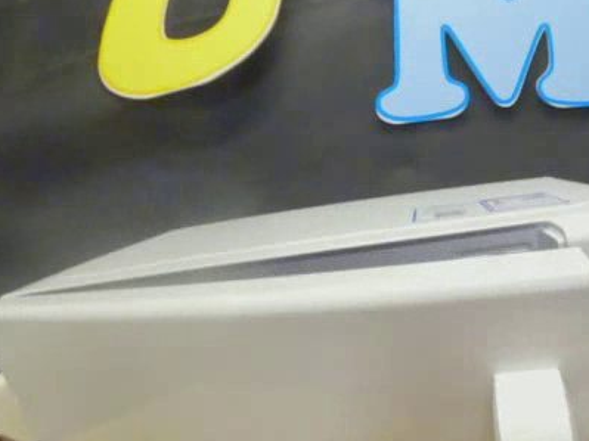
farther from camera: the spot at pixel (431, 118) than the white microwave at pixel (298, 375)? Yes
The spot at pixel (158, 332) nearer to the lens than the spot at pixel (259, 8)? Yes
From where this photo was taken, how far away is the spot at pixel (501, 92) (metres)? 0.543
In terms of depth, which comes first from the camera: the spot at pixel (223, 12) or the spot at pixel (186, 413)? spot at pixel (186, 413)
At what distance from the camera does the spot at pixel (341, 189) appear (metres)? 0.602
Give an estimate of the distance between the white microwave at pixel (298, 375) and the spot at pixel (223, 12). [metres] 0.613
